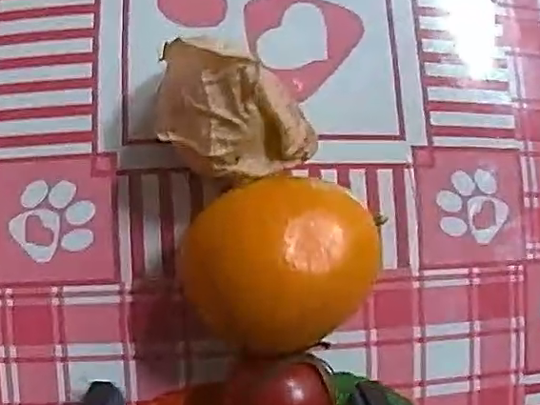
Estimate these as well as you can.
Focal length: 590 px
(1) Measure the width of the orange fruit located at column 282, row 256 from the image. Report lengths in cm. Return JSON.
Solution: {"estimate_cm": 3.5}
